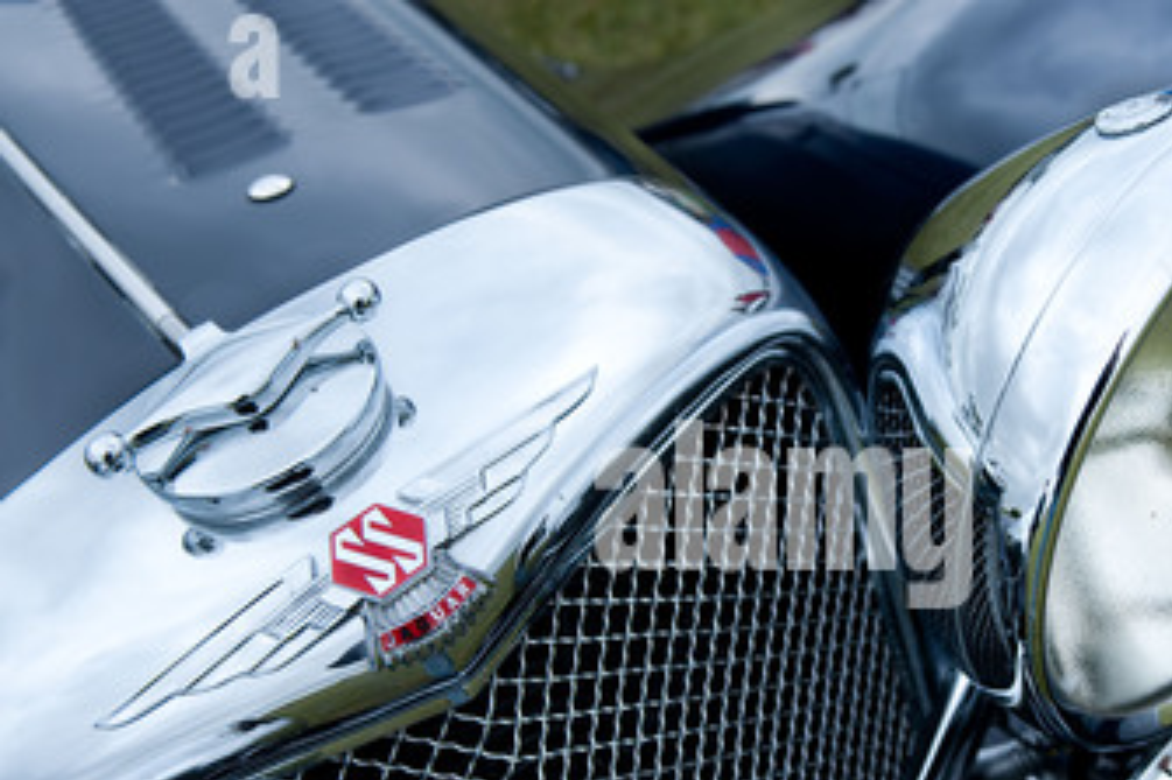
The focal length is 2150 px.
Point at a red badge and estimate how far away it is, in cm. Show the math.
Location: (379, 550)
Edges: (334, 582), (425, 522)
Size in pixels = √((425 - 334)² + (582 - 522)²) = 109 px
True size ≈ 3.5 cm
Distance from the camera = focal length · true size / size in pixels = 2150 · 3.5 / 109 = 69.0 cm
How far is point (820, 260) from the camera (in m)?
1.04
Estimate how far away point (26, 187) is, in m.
0.81
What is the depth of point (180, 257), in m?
0.77
